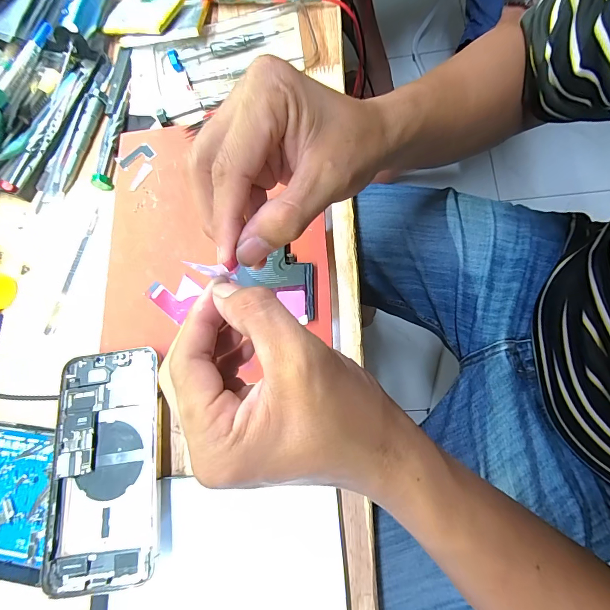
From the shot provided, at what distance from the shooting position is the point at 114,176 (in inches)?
12.85

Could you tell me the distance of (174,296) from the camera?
0.934ft

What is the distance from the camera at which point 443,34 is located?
46.39 inches

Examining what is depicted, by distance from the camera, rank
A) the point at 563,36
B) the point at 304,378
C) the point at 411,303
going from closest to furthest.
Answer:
the point at 304,378 → the point at 563,36 → the point at 411,303

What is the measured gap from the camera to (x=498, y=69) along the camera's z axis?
0.262 m

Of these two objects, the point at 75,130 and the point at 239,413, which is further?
the point at 75,130

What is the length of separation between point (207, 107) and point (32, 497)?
1.194ft

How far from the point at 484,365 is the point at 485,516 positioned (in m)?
0.266

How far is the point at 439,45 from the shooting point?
1184mm

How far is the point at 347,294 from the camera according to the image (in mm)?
275

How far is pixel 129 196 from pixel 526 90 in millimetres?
361

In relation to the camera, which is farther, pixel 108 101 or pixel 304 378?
pixel 108 101

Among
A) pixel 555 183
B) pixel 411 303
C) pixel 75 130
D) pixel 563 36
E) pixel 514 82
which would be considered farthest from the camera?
pixel 555 183

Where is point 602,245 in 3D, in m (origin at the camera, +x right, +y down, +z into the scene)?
(0.250, -0.050, 0.276)

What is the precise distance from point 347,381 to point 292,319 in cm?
3.3

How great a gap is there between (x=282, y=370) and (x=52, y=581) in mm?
242

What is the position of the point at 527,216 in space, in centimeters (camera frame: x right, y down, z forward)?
(27.5, -10.9, 40.7)

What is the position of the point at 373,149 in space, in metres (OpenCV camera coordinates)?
(0.036, -0.081, 0.175)

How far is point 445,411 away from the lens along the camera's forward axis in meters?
0.402

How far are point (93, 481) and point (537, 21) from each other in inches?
19.05

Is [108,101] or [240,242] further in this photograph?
[108,101]

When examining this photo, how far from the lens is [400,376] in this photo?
963mm

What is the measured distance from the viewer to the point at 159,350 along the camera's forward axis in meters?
0.273
